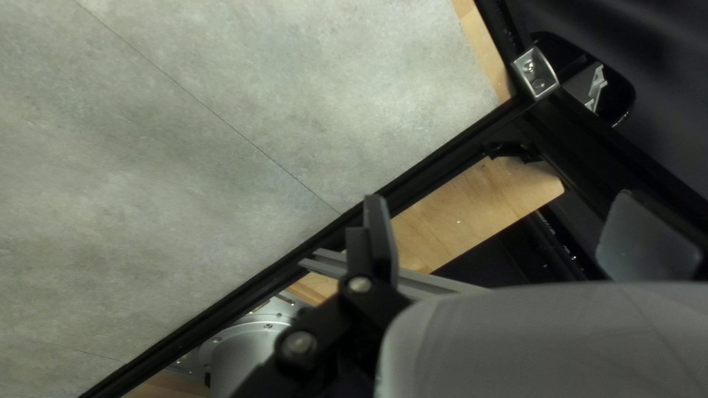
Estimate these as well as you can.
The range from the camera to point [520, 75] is 0.281 metres.
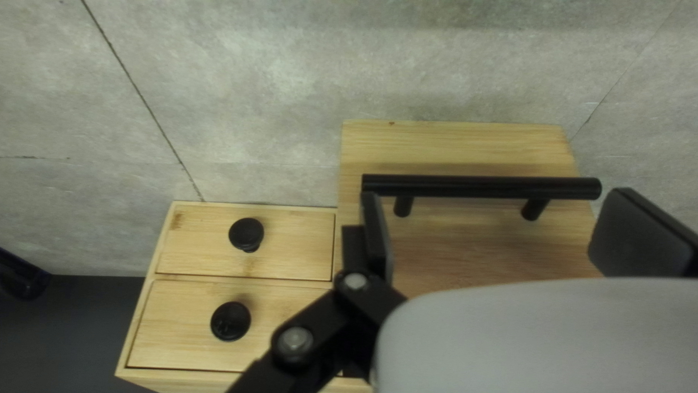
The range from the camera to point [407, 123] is 0.280 metres.
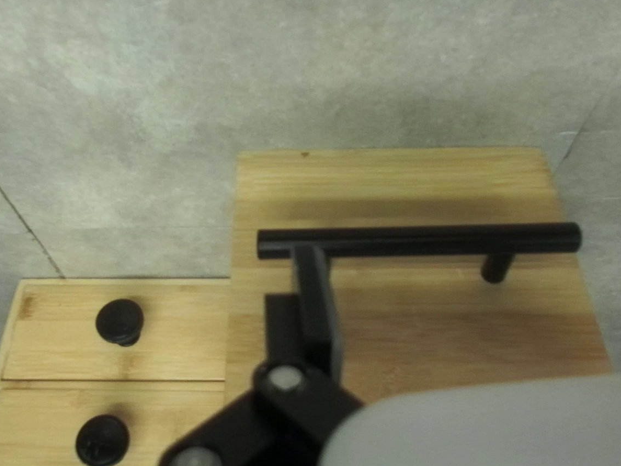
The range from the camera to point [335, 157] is 0.309 metres.
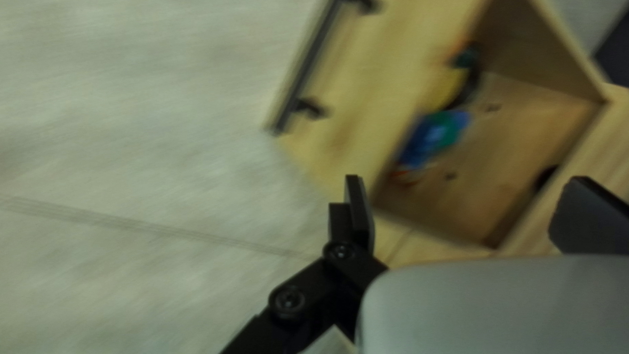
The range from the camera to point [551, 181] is 0.276 metres.
